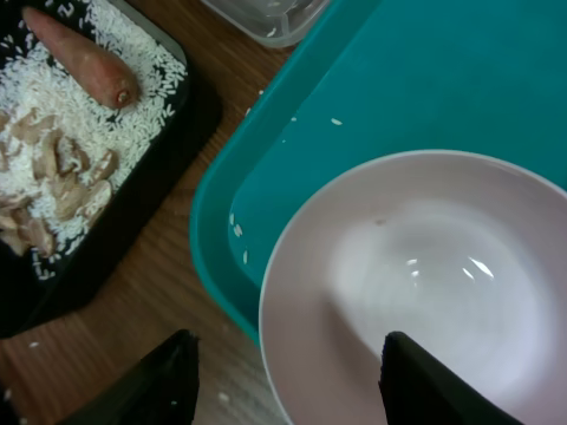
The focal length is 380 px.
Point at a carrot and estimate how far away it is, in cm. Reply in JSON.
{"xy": [98, 70], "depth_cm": 21.0}
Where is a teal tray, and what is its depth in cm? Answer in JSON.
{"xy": [521, 82], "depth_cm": 16.4}
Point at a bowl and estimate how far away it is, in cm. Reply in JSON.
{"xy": [440, 248], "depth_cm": 16.7}
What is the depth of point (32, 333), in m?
0.25
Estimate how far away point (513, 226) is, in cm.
14.6
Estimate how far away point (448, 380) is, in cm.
6.8
